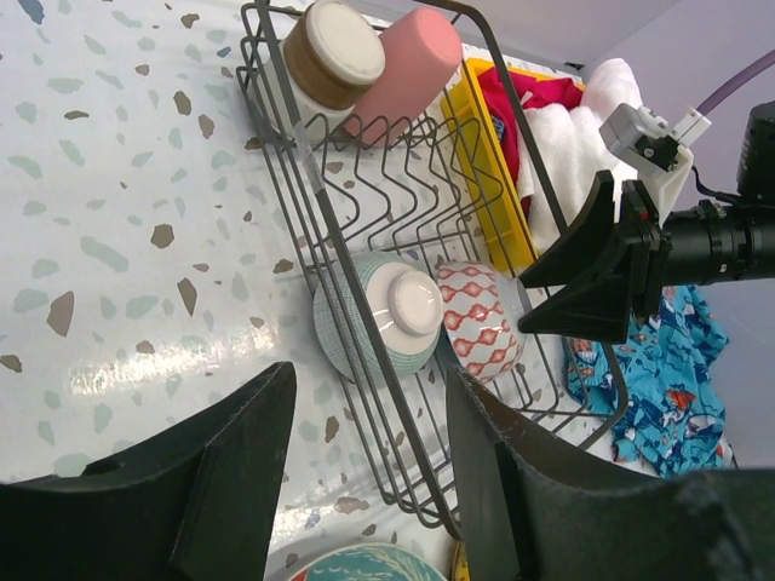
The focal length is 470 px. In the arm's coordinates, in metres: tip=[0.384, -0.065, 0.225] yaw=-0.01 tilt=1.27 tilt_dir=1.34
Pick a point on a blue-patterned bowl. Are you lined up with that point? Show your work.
Blue-patterned bowl: pixel (369, 562)
Going straight down, the gripper lands at: (193, 423)
Error right in the picture ≈ 0.132 m
Error up in the picture ≈ -0.093 m
Picture right, in the arm's axes = (cos(yaw), sin(yaw)) = (cos(-0.01), sin(-0.01)) = (1.000, -0.010)
Picture up, in the arm's axes = (-sin(yaw), cos(yaw)) = (0.010, 1.000)
Move = error right * picture right + error up * picture up = 0.132 * (1.000, -0.010) + (-0.093) * (0.010, 1.000) = (0.131, -0.094) m
Target = tip + move = (0.384, -0.065) + (0.131, -0.094) = (0.515, -0.159) m
Distance to move = sqrt(0.131^2 + (-0.094)^2) = 0.161 m
Lined up (within 0.02 m)? 0.161 >= 0.02, so no
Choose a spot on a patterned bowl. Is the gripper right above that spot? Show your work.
Patterned bowl: pixel (482, 308)
Going straight down, the gripper lands at: (193, 423)
Error right in the picture ≈ 0.193 m
Error up in the picture ≈ 0.095 m
Picture right, in the arm's axes = (cos(yaw), sin(yaw)) = (cos(-0.01), sin(-0.01)) = (1.000, -0.010)
Picture up, in the arm's axes = (-sin(yaw), cos(yaw)) = (0.010, 1.000)
Move = error right * picture right + error up * picture up = 0.193 * (1.000, -0.010) + 0.095 * (0.010, 1.000) = (0.194, 0.093) m
Target = tip + move = (0.384, -0.065) + (0.194, 0.093) = (0.578, 0.028) m
Distance to move = sqrt(0.194^2 + 0.093^2) = 0.215 m
Lined up (within 0.02 m)? 0.215 >= 0.02, so no
